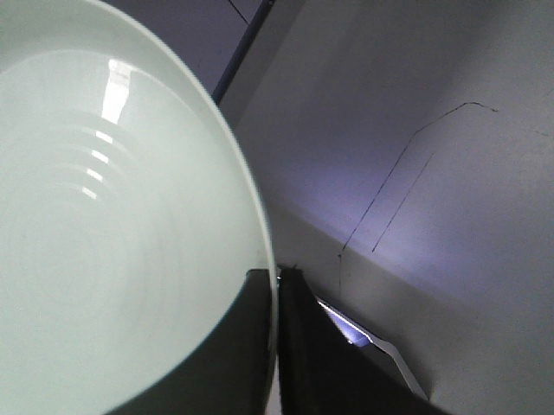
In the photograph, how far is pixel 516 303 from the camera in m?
0.984

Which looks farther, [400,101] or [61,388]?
[400,101]

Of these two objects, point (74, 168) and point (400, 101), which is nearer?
point (74, 168)

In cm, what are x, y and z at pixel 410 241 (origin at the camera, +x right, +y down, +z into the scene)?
(32.7, 11.9, 105.9)

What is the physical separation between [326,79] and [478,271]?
0.620 m

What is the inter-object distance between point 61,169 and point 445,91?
1.074 metres

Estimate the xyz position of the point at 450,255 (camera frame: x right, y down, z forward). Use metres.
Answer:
(0.413, 0.149, 1.031)

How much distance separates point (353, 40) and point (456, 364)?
0.859m

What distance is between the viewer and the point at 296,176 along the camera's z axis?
1.167 meters

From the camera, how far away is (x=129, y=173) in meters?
0.148

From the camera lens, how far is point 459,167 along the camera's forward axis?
1046mm

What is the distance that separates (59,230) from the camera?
156 millimetres

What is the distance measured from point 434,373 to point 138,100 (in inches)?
42.68

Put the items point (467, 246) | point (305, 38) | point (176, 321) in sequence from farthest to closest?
1. point (305, 38)
2. point (467, 246)
3. point (176, 321)

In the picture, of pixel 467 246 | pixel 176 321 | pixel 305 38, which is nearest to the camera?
pixel 176 321

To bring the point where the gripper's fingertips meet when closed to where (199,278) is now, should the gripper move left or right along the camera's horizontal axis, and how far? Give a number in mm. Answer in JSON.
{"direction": "left", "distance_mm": 26}

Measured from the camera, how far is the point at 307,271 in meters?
1.153

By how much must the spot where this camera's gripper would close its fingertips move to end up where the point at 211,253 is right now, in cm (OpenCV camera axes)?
(-2.2, -1.0, 2.2)

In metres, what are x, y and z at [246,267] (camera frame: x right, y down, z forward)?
(-0.010, 0.024, 0.138)

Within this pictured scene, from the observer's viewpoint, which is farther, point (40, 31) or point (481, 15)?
point (481, 15)

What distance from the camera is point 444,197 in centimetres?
104.8

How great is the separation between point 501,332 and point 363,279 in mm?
328

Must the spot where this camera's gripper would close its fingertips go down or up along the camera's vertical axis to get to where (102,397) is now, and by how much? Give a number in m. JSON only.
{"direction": "down", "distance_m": 0.042}

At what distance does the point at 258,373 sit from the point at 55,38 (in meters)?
0.136

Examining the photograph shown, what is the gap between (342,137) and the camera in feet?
3.713

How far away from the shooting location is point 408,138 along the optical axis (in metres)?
1.087

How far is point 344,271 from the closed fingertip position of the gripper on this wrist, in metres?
1.016
